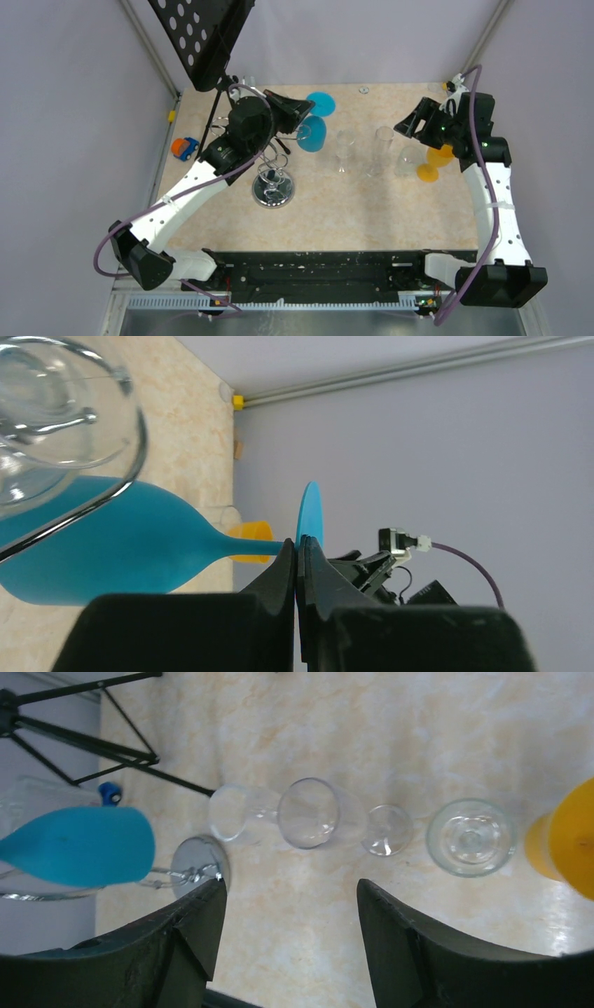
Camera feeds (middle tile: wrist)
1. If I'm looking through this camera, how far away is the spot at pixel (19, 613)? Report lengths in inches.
13.7in.
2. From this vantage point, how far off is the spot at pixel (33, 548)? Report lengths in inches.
6.2in.
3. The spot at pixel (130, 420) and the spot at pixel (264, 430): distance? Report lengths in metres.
0.434m.
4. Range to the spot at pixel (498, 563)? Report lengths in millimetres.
651mm.
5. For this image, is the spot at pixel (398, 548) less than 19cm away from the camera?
No.
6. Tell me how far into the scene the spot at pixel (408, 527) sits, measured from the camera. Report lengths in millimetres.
724mm.
